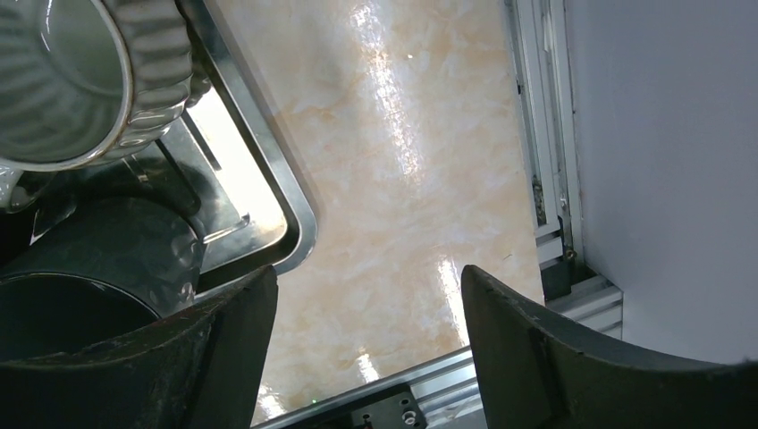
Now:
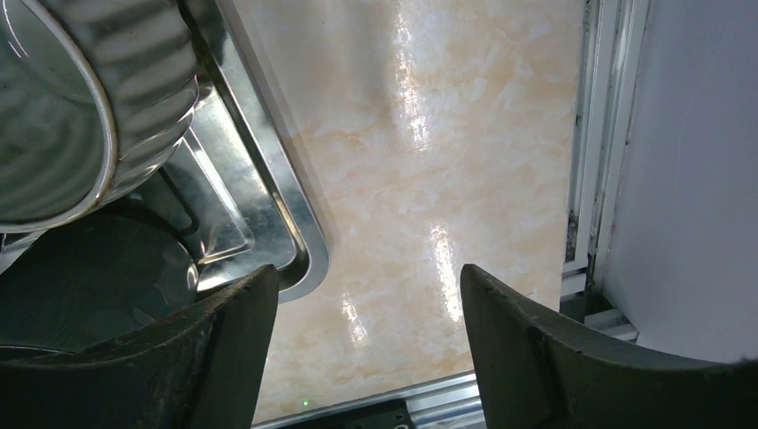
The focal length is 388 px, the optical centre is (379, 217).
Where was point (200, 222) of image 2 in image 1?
[202, 200]
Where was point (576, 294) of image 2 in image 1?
[555, 259]
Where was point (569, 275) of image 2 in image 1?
[545, 240]
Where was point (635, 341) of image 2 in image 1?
[621, 307]
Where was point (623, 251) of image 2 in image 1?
[594, 216]
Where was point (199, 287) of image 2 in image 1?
[203, 267]
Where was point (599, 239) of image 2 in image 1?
[570, 207]
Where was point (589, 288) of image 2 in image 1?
[570, 256]
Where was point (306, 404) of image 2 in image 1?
[312, 396]
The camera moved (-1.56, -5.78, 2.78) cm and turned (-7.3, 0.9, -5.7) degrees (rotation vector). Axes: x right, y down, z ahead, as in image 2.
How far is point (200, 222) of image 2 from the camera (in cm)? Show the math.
In image 1: (202, 200)
Lens distortion: small
Corrected for the turn = (202, 200) rotated by (7.3, -0.9, 5.7) degrees = (197, 131)
Parallax in y = 131 − 222 = -91 px
Pixels from centre = 131 − 217 = -86 px
Depth = (focal length × move down − pixels from centre × move ahead) ÷ parallax = (388 × (-5.78) − (-86) × 2.78) ÷ (-91) = (-2242.64 − (-239.08)) ÷ (-91) = -2003.56 ÷ (-91) = 22.0 cm
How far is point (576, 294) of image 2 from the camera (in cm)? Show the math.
In image 1: (555, 259)
Lens distortion: small
Corrected for the turn = (555, 259) rotated by (7.3, -0.9, 5.7) degrees = (544, 226)
Parallax in y = 226 − 294 = -68 px
Pixels from centre = 226 − 217 = 9 px
Depth = (focal length × move down − pixels from centre × move ahead) ÷ parallax = (388 × (-5.78) − 9 × 2.78) ÷ (-68) = (-2242.64 − 25.02) ÷ (-68) = -2267.66 ÷ (-68) = 33.3 cm
